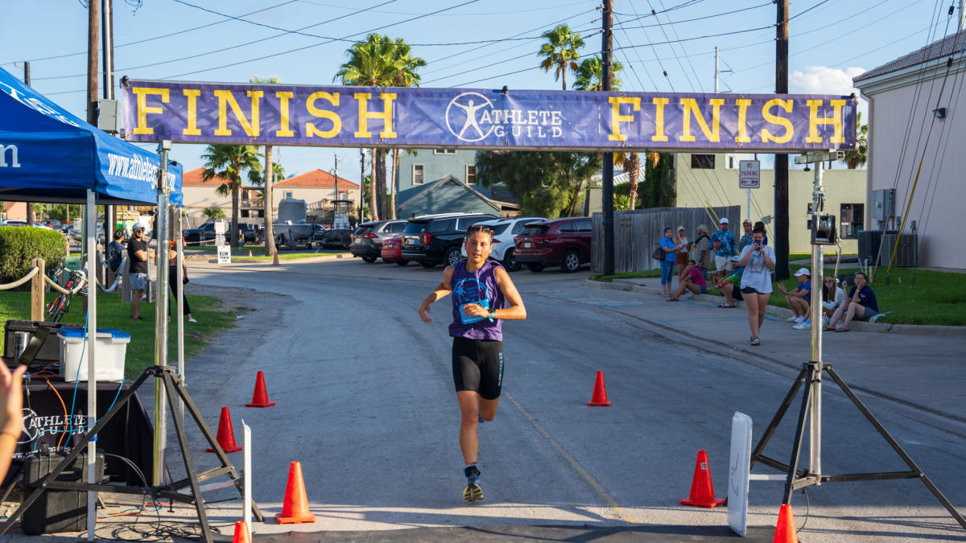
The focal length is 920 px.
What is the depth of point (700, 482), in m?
5.879
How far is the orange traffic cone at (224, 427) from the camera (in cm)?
754.7
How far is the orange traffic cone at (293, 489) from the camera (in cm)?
560.5
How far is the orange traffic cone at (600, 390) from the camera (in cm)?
921.1
